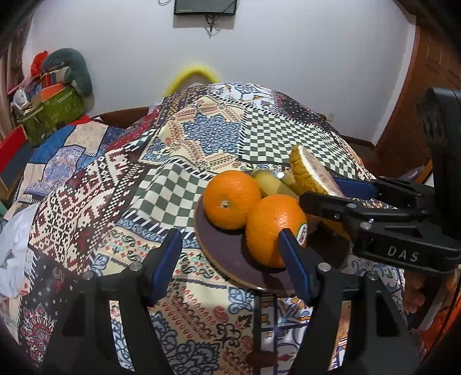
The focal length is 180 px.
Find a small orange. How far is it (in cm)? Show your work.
Location: (229, 196)
Opposite edges: (214, 224), (245, 173)
Size in the image = sqrt((245 - 214)^2 + (224 - 173)^2) = 60 px
Actual size: about 6.3 cm
Depth = focal length * actual size / size in the image = 180 * 6.3 / 60 = 18.9 cm
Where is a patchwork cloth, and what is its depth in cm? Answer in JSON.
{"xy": [101, 221], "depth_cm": 16.5}
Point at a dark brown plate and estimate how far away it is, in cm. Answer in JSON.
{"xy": [224, 247], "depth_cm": 17.1}
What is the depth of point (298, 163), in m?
0.150
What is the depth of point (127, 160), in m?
0.244
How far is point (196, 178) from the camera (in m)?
0.254
